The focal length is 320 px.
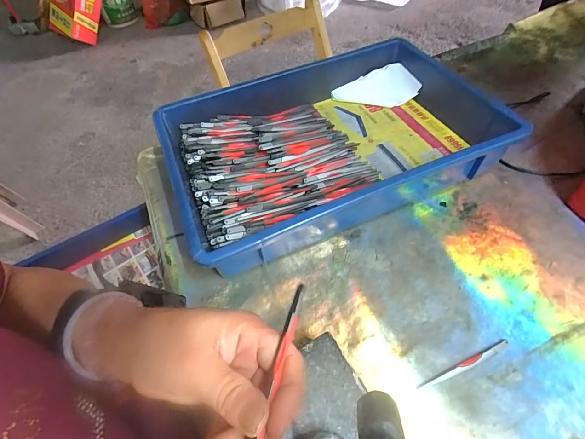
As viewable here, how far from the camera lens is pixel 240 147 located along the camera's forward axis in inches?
17.30

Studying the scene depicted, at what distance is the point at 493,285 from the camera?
347mm

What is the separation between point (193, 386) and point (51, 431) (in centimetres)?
9.9

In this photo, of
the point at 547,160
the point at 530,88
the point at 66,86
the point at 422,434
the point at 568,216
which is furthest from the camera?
the point at 66,86

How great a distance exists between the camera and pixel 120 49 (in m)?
1.997

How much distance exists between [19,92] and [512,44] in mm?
2303

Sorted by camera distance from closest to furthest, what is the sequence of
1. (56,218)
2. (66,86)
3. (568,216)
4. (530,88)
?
(568,216)
(530,88)
(56,218)
(66,86)

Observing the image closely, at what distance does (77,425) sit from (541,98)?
738 millimetres

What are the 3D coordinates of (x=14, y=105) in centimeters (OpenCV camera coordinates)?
(-144.7, -59.2, 164.7)

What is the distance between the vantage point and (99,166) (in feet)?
4.398

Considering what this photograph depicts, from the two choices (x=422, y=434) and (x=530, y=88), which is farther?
(x=530, y=88)

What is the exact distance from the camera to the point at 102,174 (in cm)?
130.7

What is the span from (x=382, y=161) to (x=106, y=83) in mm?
1913

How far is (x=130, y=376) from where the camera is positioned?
0.181 meters

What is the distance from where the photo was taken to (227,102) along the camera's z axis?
508 mm

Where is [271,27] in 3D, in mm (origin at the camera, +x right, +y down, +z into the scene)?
(-57, -514, 848)

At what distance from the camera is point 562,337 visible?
31.1 cm

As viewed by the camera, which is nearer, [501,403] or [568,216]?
[501,403]

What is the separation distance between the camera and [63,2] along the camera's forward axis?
2.002m

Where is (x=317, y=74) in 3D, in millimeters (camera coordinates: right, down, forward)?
(41, -240, 523)

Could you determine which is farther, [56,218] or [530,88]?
[56,218]

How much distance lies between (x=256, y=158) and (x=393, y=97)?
0.272 meters

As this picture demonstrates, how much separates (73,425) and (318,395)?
0.167m
